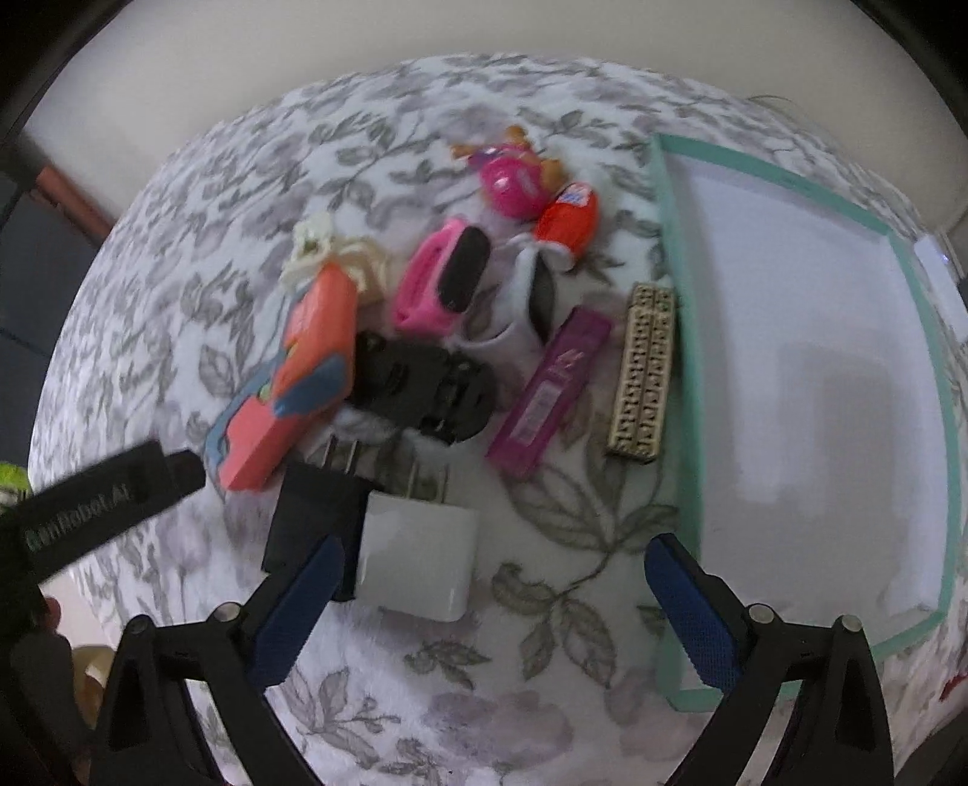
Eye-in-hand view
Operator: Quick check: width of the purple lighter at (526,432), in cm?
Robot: Probably around 2.0 centimeters.
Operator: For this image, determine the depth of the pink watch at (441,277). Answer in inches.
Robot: The camera is 5.2 inches from the pink watch at (441,277).
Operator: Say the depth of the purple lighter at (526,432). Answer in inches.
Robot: 5.7 inches.
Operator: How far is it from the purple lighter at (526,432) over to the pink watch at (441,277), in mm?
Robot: About 68 millimeters.
